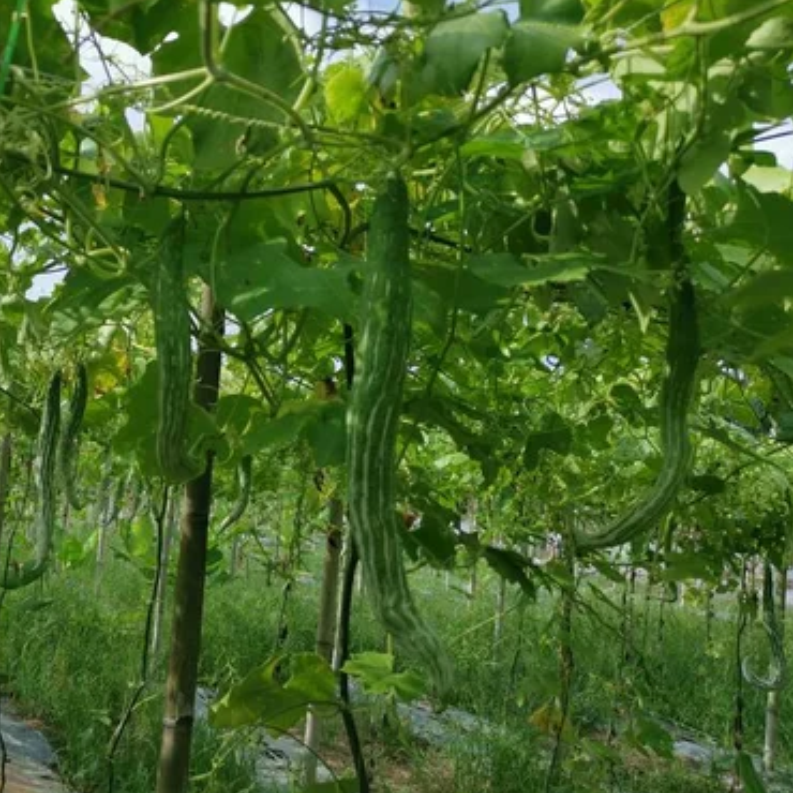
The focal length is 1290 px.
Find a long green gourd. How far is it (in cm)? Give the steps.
Pixel: (382, 431)
Edges: (386, 183), (438, 689)
Size in the image = sqrt((438 - 386)**2 + (689 - 183)**2) = 509 px
Real size ~ 47.0 cm
Distance = focal length * real size / size in the image = 1290 * 47.0 / 509 = 119.1 cm
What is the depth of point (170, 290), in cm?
140.8
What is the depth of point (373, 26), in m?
1.318
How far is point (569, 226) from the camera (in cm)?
152.0
